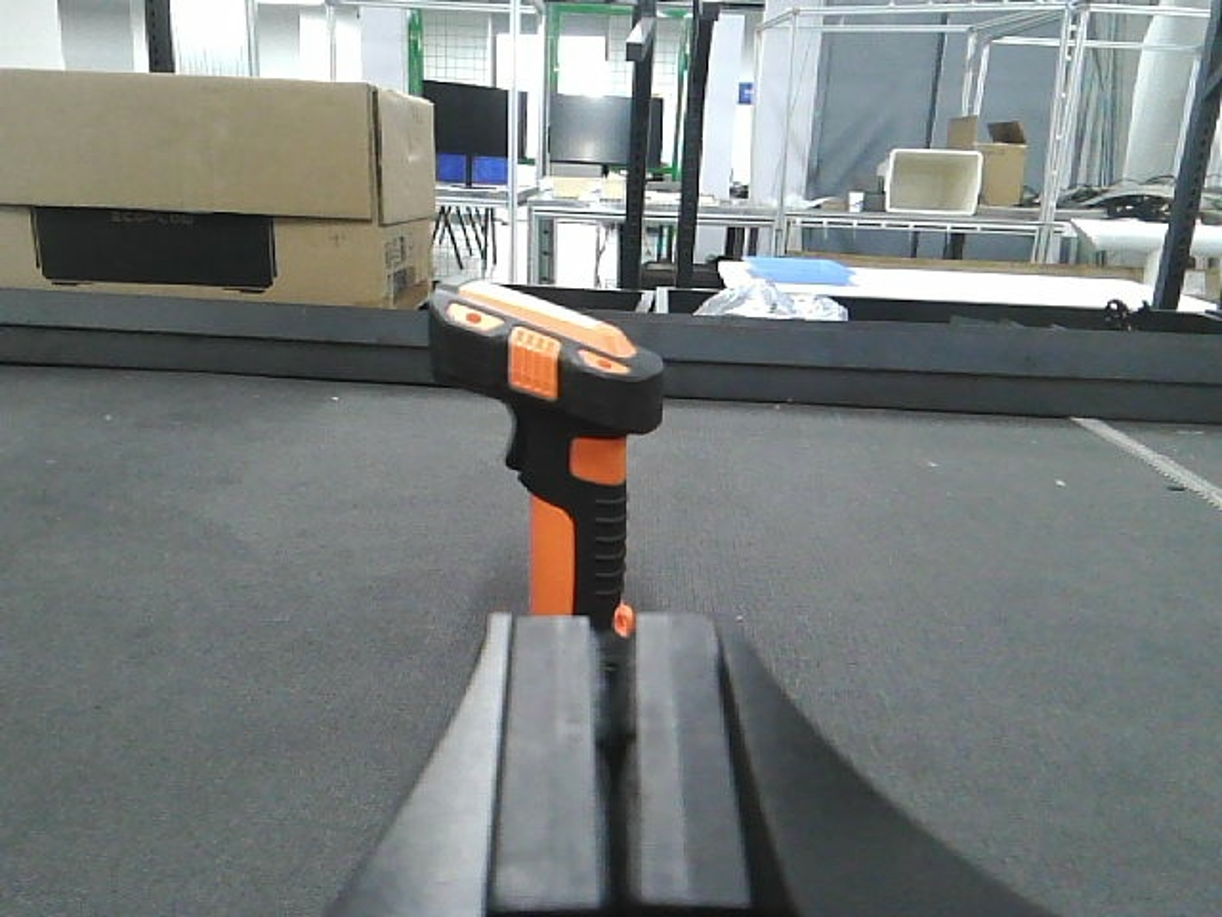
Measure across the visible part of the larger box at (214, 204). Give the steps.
Real span ≈ 22.0 cm
Opposite edges: (210, 297), (220, 80)
Apparent span = sqrt((220 - 210)^2 + (297 - 80)^2) = 217 px
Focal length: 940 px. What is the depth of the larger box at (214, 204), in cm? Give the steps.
Depth = focal length * real span / apparent span = 940 * 22.0 / 217 = 95.3 cm
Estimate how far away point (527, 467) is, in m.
0.41
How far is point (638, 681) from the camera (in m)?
0.10
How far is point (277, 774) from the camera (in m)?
0.38
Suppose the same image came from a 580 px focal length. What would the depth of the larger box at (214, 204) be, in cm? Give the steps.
Depth = focal length * real span / apparent span = 580 * 22.0 / 217 = 58.8 cm
